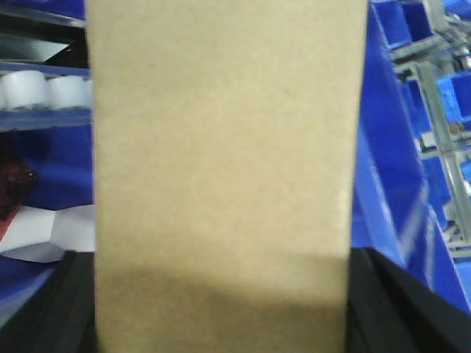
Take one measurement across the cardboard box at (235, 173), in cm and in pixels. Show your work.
True size ≈ 5.1 cm
Endpoints: (95, 173), (353, 173)
Apparent size = 353 - 95 = 258 px
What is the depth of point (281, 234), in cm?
8.3
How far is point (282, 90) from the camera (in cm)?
7.6
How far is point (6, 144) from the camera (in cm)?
77.9
